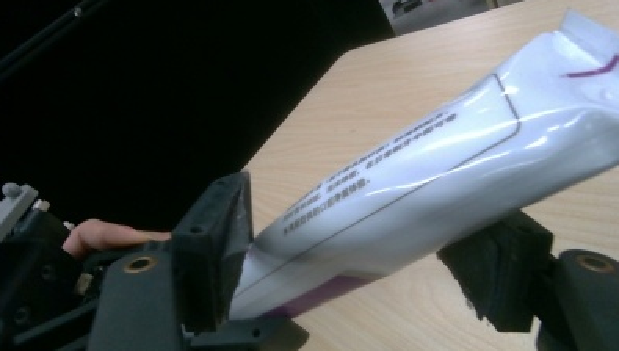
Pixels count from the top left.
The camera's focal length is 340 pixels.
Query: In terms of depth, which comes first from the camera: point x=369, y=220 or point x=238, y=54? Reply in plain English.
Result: Point x=369, y=220 is the nearer one.
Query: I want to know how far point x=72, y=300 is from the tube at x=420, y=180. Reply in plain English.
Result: 17.1 centimeters or so.
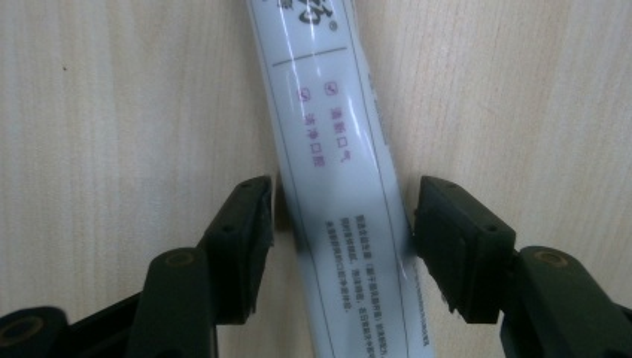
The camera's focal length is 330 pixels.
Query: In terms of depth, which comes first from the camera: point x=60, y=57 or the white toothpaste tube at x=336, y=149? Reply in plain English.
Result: The white toothpaste tube at x=336, y=149 is the nearer one.
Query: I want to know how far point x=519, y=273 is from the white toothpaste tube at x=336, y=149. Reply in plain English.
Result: 4.8 centimeters or so.
